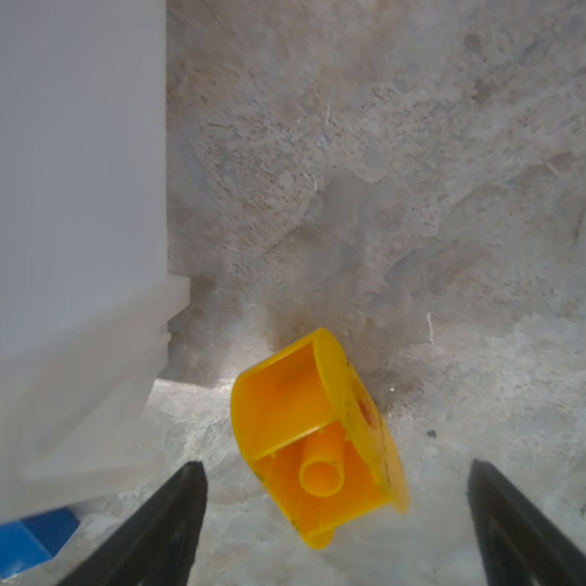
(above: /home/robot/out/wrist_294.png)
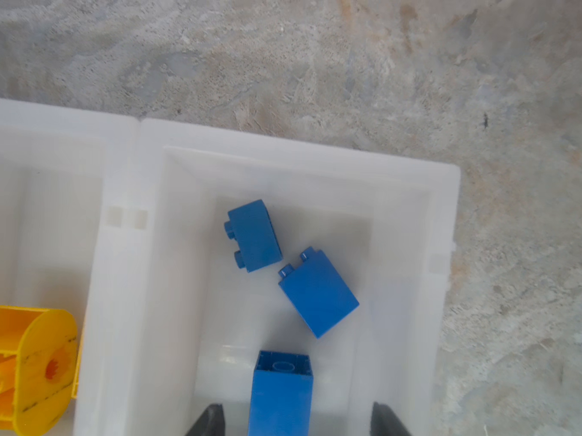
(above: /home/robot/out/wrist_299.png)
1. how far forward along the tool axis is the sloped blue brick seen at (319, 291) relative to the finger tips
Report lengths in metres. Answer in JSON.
{"answer_m": 0.079}
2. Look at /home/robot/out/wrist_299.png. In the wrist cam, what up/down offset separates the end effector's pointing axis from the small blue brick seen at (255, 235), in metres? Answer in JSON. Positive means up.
{"up_m": 0.029}
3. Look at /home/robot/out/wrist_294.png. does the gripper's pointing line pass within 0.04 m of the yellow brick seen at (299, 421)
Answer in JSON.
{"answer": true}
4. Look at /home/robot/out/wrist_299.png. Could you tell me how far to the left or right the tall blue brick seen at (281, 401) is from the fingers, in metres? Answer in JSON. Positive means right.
{"right_m": -0.008}
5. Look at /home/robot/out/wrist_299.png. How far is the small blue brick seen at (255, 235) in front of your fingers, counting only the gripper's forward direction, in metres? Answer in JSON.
{"answer_m": 0.079}
